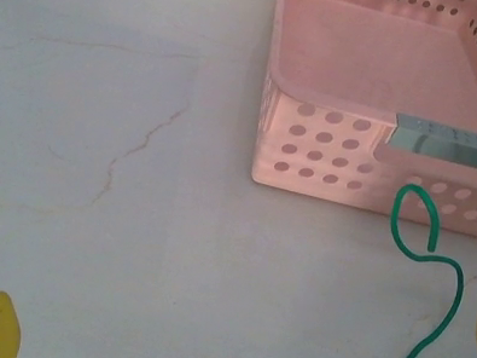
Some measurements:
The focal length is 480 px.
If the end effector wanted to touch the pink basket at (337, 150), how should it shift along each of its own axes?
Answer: 0.049 meters to the right, 0.043 meters down, 0.155 meters forward
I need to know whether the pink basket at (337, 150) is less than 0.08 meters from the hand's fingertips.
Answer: no
